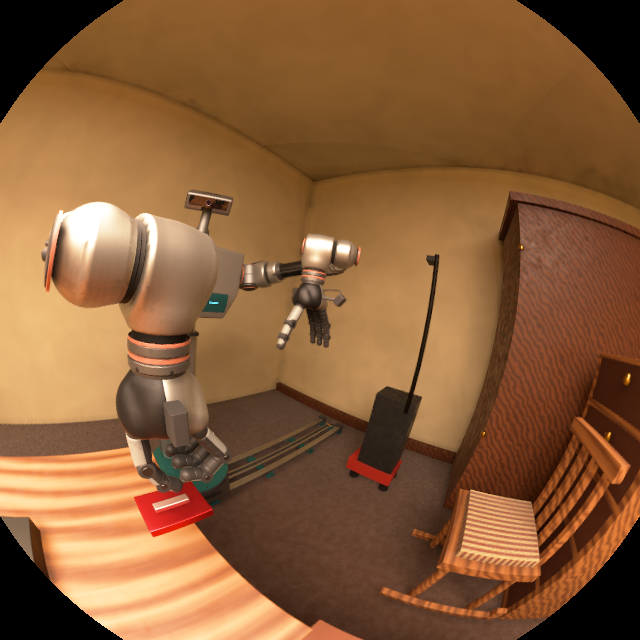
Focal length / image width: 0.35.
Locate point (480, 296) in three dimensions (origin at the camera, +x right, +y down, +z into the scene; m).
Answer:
(1.295, -0.190, 1.501)

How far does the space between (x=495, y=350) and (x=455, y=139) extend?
67.06 inches

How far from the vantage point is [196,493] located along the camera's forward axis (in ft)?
0.658

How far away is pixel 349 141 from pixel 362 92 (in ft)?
2.095

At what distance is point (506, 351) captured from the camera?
3.116ft

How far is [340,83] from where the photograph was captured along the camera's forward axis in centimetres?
93.1

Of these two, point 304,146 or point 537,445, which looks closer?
point 537,445

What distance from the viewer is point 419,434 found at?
1.735m

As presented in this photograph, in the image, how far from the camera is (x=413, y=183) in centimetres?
181.5

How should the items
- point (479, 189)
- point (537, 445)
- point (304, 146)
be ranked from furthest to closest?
point (304, 146) → point (479, 189) → point (537, 445)

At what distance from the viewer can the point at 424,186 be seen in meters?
1.752

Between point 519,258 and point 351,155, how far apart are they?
1.822 meters

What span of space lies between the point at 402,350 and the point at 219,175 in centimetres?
226.9

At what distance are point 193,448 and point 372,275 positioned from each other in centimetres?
206.3

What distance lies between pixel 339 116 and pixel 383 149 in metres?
0.556

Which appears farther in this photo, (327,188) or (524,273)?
(327,188)

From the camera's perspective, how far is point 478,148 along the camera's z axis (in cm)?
116.6

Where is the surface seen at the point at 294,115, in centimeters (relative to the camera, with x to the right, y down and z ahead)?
(-21.3, -170.7, 133.5)

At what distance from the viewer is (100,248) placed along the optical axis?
79mm

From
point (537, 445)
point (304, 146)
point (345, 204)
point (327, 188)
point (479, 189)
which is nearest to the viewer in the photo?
point (537, 445)

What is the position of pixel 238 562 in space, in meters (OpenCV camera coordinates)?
(-0.363, 1.080, 0.536)

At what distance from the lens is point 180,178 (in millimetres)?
1328

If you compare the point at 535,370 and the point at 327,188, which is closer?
the point at 535,370
